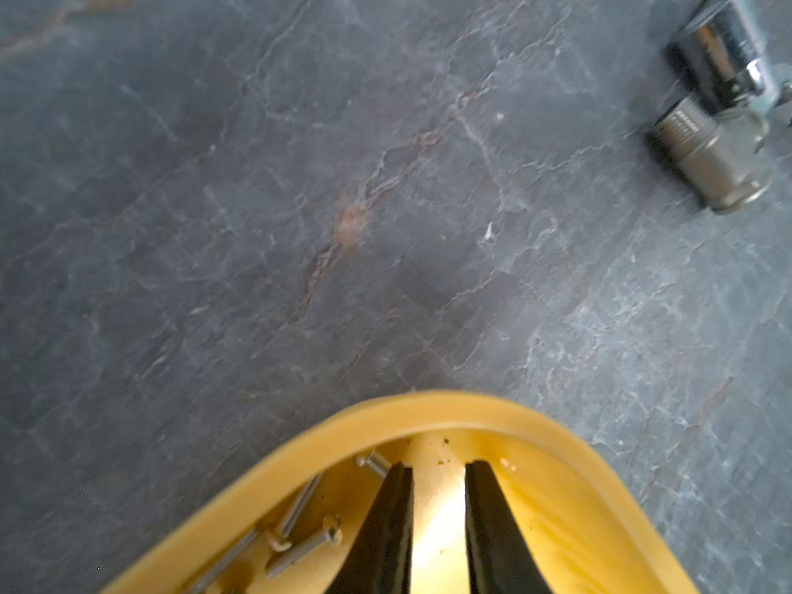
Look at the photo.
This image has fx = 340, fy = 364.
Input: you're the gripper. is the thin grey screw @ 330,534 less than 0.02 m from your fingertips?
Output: no
